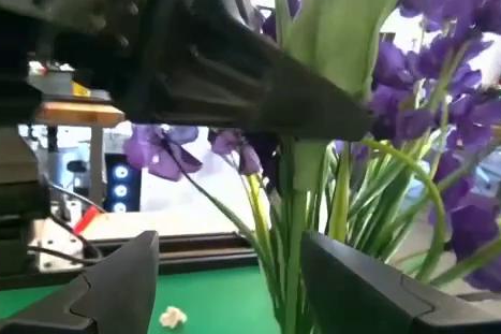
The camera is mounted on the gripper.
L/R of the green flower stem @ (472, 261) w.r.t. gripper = right
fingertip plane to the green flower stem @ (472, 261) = 3 centimetres
